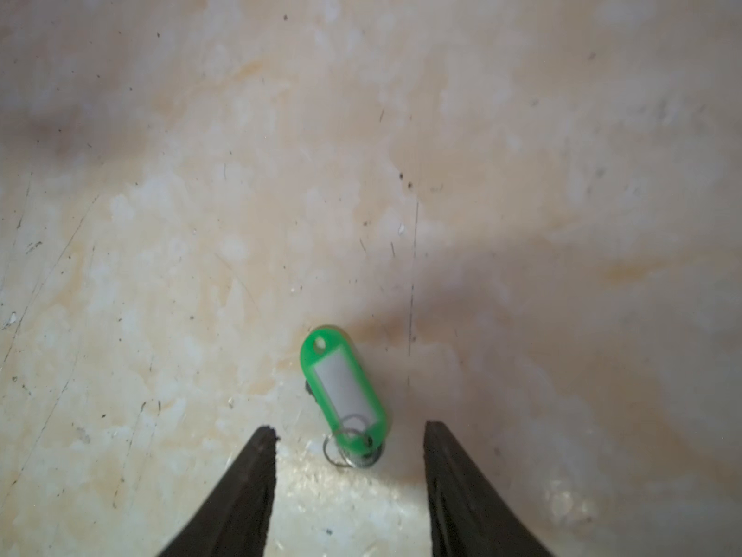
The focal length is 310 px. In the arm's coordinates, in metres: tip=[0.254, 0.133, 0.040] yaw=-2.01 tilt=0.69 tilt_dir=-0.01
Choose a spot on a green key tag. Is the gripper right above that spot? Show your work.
Green key tag: pixel (344, 385)
Where the gripper would land: (375, 421)
Gap right in the picture ~ -0.014 m
Gap up in the picture ~ 0.012 m
Picture right, in the arm's axes = (cos(yaw), sin(yaw)) = (cos(-2.01), sin(-2.01)) = (-0.425, -0.905)
Picture up, in the arm's axes = (-sin(yaw), cos(yaw)) = (0.905, -0.425)
Move = gap right * picture right + gap up * picture up = -0.014 * (-0.425, -0.905) + 0.012 * (0.905, -0.425) = (0.017, 0.008) m
Target = tip + move = (0.254, 0.133) + (0.017, 0.008) = (0.271, 0.141) m
Length of the move = sqrt(0.017**2 + 0.008**2) = 0.019 m
Lined up (within 0.02 m)? 0.019 < 0.02, so yes
